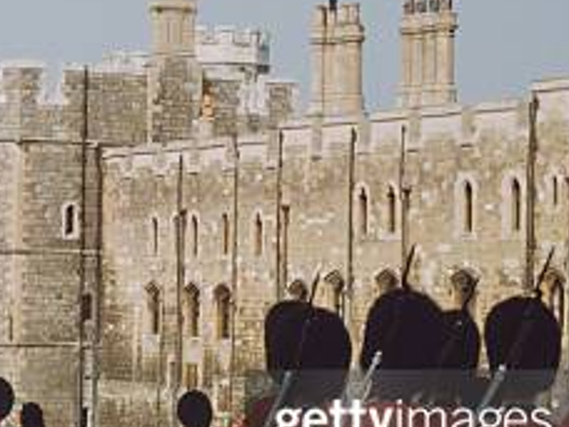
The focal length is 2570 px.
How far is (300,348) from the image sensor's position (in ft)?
47.8

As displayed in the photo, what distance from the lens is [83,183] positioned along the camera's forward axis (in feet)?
213

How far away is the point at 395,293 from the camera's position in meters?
14.2

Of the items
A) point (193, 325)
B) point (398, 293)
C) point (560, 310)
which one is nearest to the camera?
point (398, 293)

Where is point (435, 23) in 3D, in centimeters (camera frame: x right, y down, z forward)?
(320, -403, 5505)

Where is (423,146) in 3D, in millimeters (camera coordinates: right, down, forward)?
(2839, -1383, 53181)

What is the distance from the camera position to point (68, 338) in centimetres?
6478

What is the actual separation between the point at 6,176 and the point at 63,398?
228 inches

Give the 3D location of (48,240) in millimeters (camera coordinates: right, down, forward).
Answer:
(-5950, 689, 64683)

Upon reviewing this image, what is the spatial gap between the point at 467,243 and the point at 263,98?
1504 cm

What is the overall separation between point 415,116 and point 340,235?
3637 mm

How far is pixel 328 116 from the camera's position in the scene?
5695 centimetres

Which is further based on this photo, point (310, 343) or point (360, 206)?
point (360, 206)

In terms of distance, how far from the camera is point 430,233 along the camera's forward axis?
174 ft

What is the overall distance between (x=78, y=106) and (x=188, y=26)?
369 cm

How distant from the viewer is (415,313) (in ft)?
46.3

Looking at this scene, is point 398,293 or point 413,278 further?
point 413,278

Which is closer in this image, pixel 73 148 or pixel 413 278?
pixel 413 278

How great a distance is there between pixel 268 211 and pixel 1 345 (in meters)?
9.67

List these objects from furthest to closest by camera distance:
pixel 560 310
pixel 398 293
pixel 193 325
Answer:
pixel 193 325
pixel 560 310
pixel 398 293

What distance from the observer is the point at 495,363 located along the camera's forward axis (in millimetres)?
14144

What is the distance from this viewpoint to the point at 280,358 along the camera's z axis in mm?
14784

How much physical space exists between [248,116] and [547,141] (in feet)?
55.9
